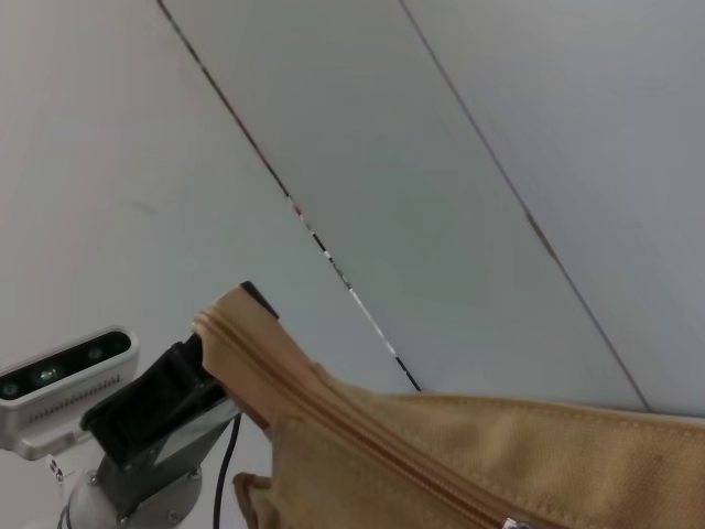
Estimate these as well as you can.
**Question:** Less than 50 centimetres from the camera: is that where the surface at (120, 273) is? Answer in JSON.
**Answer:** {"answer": false}

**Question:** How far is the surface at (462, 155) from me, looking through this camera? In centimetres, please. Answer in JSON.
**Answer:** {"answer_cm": 61.9}

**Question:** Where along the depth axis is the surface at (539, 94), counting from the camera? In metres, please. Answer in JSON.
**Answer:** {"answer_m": 0.516}

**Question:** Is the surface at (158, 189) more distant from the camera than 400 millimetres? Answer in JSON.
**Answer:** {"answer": true}

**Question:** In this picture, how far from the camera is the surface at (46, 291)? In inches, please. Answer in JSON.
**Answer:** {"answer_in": 31.4}

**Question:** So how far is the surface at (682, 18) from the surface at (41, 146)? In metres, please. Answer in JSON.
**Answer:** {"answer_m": 0.703}

